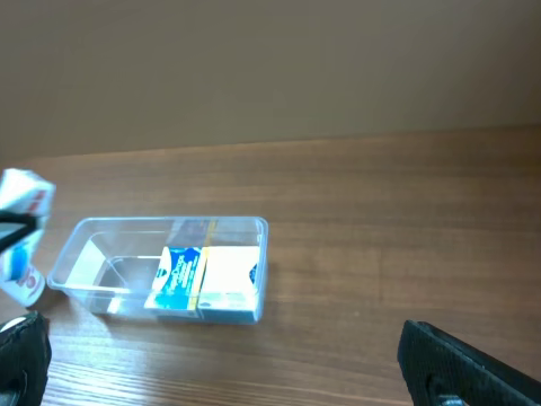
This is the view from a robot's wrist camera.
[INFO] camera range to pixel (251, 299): 50 cm
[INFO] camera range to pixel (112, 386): 48 cm
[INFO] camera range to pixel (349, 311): 52 cm
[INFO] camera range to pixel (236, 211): 68 cm
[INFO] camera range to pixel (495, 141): 72 cm
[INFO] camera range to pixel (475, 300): 52 cm
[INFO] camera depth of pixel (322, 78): 70 cm
